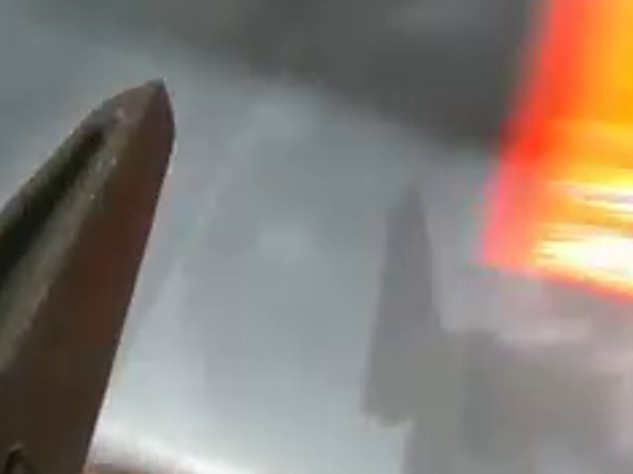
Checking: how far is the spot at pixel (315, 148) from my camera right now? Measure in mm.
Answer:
I'd say 301 mm.
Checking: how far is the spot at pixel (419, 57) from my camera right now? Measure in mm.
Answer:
I'd say 310 mm.
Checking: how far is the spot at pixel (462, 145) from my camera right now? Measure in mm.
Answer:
I'd say 295 mm.
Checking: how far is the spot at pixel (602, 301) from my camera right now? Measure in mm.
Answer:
I'd say 271 mm.
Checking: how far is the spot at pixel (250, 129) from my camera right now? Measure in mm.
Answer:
I'd say 306 mm.
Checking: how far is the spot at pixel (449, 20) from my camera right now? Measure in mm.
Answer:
I'd say 315 mm.
